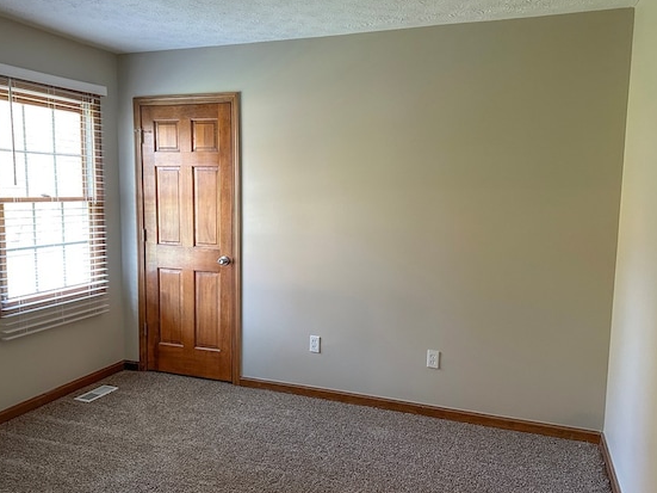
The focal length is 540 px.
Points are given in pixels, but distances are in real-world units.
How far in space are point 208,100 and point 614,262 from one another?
2.75 m

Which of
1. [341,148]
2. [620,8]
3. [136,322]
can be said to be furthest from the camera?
[136,322]

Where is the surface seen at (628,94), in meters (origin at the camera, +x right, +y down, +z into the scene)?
(1.58, -0.80, 2.93)

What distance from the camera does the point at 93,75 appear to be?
3792 millimetres

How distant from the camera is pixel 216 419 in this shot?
3347 mm

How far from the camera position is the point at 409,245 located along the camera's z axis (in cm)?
341

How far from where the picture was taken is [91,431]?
3127 millimetres

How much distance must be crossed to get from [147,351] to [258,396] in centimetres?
104

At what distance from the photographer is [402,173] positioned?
338 centimetres

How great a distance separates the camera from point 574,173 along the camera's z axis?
120 inches

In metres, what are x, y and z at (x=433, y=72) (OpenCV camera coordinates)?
(0.62, -1.04, 3.27)

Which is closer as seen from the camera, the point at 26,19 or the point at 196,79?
the point at 26,19

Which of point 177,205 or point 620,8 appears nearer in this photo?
point 620,8

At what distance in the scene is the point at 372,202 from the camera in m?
3.47

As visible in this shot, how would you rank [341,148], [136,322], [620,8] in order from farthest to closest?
[136,322] > [341,148] > [620,8]

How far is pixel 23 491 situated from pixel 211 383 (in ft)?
5.10

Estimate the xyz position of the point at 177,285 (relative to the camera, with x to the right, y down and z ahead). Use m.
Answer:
(-1.14, 0.29, 4.04)

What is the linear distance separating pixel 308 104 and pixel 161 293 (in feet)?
5.88

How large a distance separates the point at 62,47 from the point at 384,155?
7.28 feet

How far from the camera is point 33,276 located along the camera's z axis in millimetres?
3382

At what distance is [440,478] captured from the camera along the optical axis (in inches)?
108

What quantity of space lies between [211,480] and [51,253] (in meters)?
1.86

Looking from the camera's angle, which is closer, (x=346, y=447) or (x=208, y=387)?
(x=346, y=447)
